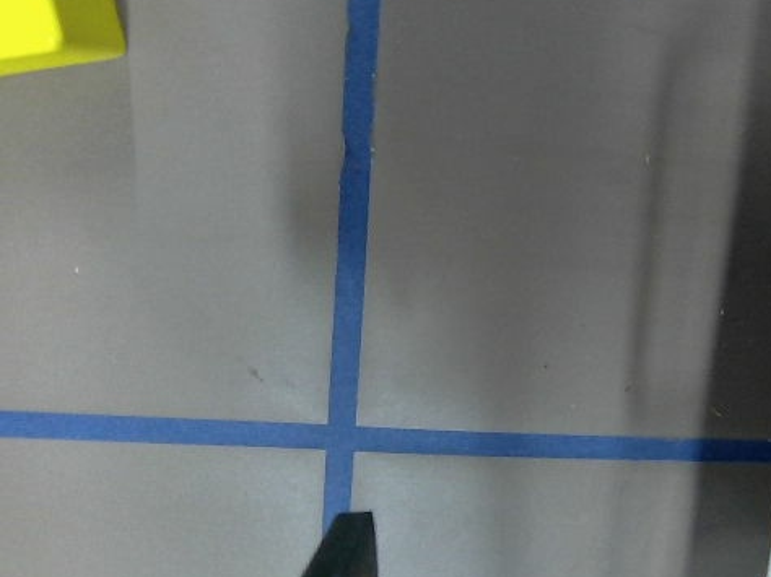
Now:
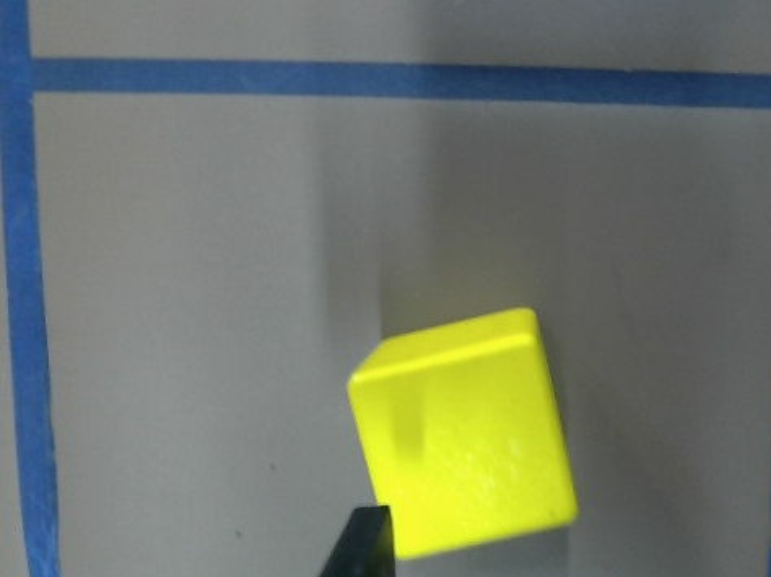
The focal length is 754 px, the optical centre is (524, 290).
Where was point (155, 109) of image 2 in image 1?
out of view
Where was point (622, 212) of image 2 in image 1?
out of view
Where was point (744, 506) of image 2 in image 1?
[314, 125]
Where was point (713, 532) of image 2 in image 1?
[283, 149]
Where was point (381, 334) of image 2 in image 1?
out of view
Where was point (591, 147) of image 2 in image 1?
out of view
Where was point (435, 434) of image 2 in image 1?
out of view
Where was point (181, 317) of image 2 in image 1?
out of view
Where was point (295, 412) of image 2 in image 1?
out of view
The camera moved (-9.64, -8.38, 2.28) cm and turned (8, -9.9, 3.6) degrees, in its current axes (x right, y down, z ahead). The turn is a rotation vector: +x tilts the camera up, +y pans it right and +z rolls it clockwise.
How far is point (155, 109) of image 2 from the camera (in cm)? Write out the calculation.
Same point in image 1: out of view, so can't triangulate
Estimated depth ≈ 22.1 cm
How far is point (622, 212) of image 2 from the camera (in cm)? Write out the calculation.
Same point in image 1: out of view, so can't triangulate
Estimated depth ≈ 22.7 cm
